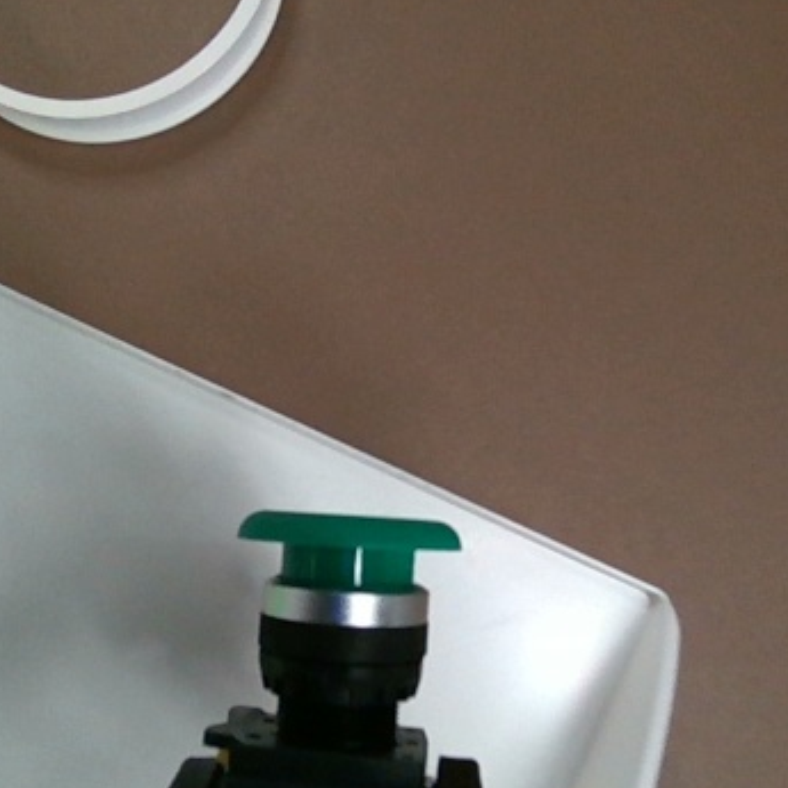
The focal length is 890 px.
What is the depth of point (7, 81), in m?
0.380
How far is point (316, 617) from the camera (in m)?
0.147
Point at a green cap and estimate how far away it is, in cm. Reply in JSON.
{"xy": [332, 549], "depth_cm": 15.0}
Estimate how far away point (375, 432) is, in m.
0.366
